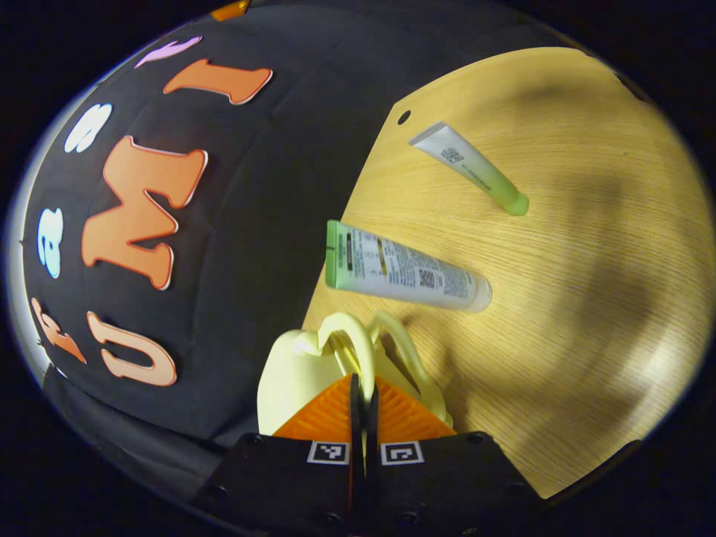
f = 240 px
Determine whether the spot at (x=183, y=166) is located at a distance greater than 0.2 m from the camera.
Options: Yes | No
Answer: Yes
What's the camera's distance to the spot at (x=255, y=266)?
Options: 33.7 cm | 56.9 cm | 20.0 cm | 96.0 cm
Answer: 56.9 cm
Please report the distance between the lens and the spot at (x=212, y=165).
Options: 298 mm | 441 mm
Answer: 441 mm
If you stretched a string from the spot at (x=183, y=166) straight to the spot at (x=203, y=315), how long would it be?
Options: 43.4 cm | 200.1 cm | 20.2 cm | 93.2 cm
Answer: 43.4 cm
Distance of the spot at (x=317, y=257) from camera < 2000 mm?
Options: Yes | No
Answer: Yes
